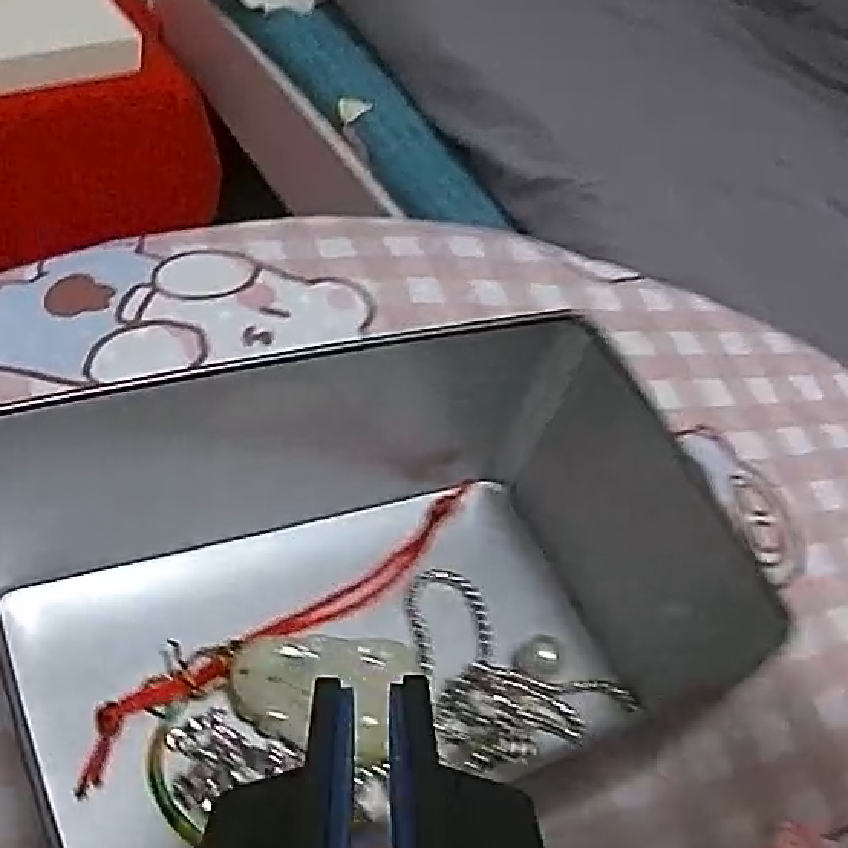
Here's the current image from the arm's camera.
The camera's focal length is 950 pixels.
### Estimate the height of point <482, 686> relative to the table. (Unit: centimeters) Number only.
0.0

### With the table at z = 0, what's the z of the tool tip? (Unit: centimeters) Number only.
7.8

